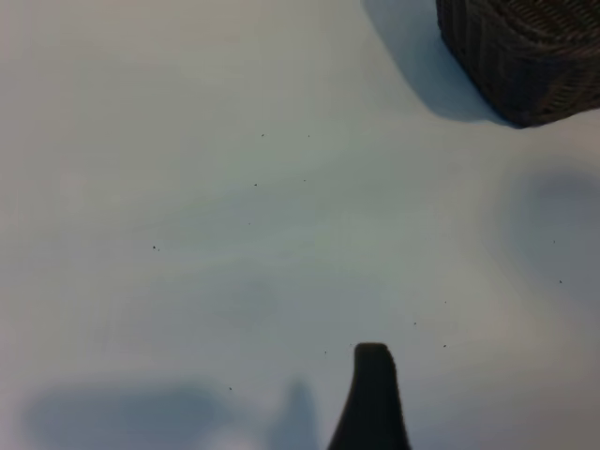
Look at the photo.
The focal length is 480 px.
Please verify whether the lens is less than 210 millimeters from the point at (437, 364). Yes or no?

no

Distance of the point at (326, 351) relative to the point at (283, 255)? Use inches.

about 2.9 inches

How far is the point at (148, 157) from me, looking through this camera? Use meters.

about 0.390 meters

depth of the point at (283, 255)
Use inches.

about 13.7 inches

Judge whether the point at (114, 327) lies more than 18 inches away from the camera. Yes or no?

no

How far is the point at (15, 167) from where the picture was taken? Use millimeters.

about 380 millimeters

